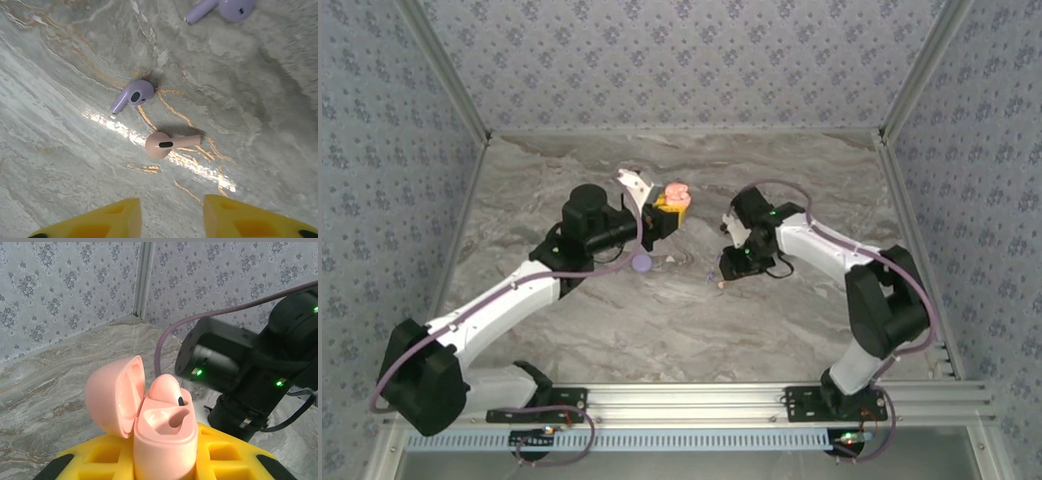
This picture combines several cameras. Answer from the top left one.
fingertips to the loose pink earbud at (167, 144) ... 43 millimetres
